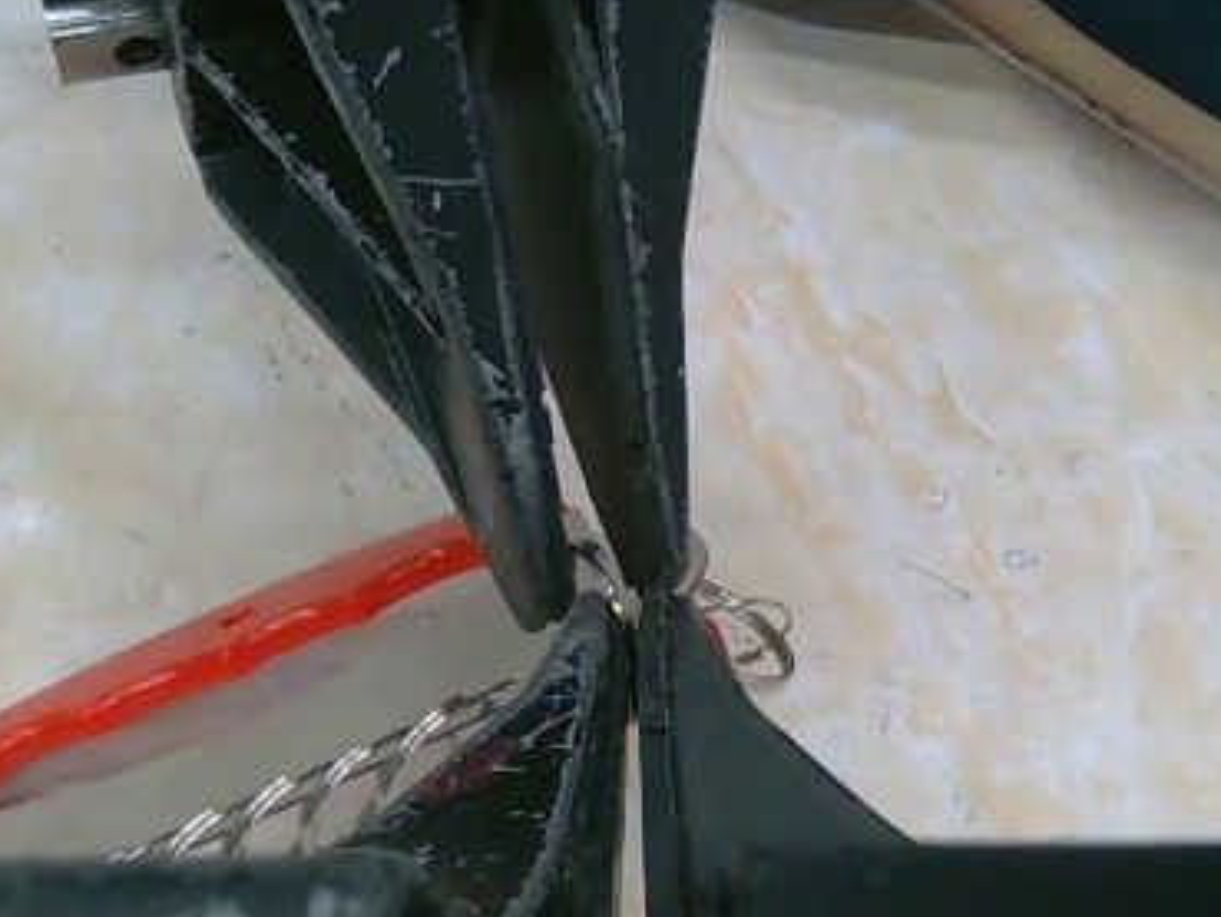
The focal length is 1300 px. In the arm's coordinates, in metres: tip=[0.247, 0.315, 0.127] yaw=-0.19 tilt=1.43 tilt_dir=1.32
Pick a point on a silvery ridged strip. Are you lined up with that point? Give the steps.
Silvery ridged strip: at (332, 789)
Where the gripper would land, going straight down: (429, 861)
Gap right in the image ≈ -0.019 m
Gap up in the image ≈ 0.010 m
Image right, in the arm's axes = (cos(yaw), sin(yaw)) = (cos(-0.19), sin(-0.19)) = (0.982, -0.189)
Image up, in the arm's axes = (-sin(yaw), cos(yaw)) = (0.189, 0.982)
Move = gap right × image right + gap up × image up = -0.019 × (0.982, -0.189) + 0.010 × (0.189, 0.982) = (-0.017, 0.013) m
Goal = tip + move = (0.247, 0.315) + (-0.017, 0.013) = (0.230, 0.328) m
Distance to move = √((-0.017)² + 0.013²) = 0.021 m
Lined up (within 0.02 m)? 0.021 ≥ 0.02, so no
